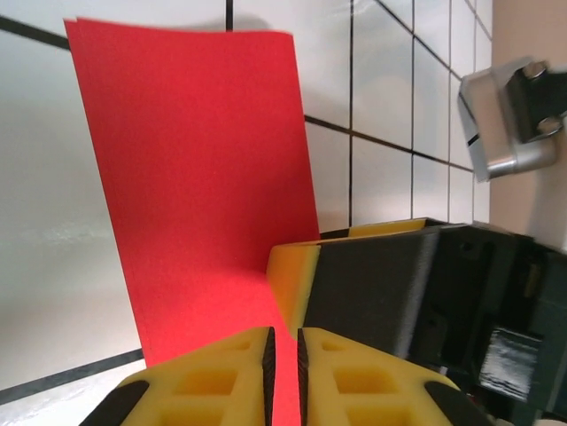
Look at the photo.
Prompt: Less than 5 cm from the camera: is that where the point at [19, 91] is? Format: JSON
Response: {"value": false}

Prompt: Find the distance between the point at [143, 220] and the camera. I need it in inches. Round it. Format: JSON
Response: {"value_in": 5}

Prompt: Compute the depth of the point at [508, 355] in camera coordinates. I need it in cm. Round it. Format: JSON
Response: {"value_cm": 10}

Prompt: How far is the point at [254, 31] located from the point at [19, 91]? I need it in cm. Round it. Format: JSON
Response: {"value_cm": 10}

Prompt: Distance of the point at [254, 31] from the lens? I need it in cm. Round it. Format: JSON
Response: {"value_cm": 16}

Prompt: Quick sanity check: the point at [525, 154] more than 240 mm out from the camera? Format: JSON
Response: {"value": false}

